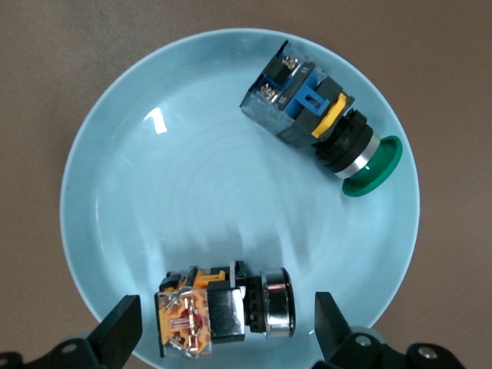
<question>Lateral offset, tool tip to the light blue plate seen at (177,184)?</question>
<answer>left 29 millimeters</answer>
